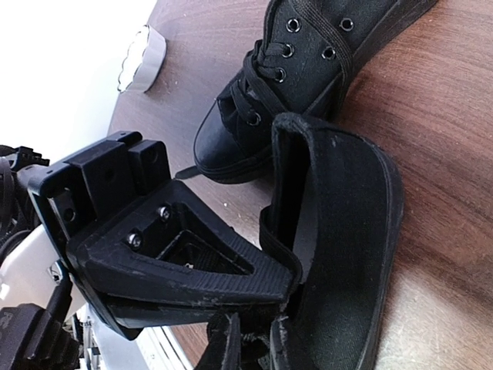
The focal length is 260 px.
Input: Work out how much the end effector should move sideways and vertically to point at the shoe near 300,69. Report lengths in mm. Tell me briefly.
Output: 28 millimetres right and 91 millimetres up, roughly.
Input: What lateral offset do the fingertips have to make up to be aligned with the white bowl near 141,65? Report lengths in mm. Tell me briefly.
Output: Just about 186 millimetres left.
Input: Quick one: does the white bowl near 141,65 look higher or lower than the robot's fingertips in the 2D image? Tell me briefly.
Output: The white bowl near 141,65 is higher in the 2D image.
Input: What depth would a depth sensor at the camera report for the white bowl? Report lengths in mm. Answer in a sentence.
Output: That's 383 millimetres.
